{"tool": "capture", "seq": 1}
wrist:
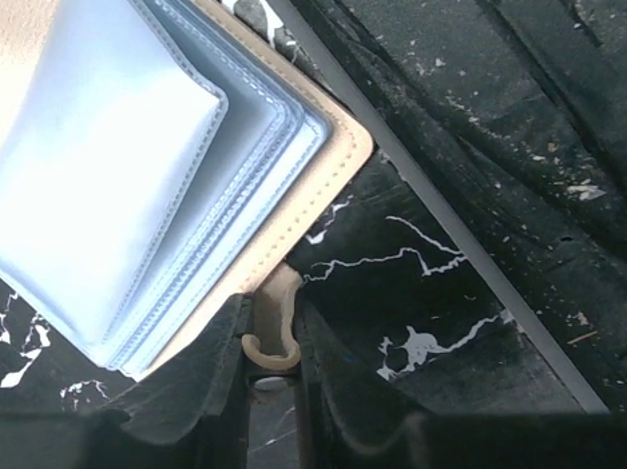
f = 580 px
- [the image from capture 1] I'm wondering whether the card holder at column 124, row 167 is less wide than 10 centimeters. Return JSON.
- {"result": true}
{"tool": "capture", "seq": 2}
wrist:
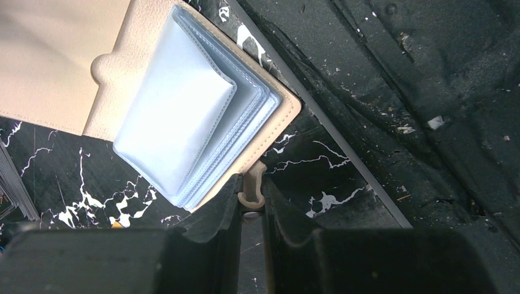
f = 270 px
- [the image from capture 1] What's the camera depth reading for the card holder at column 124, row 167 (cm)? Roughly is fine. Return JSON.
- {"result_cm": 13}
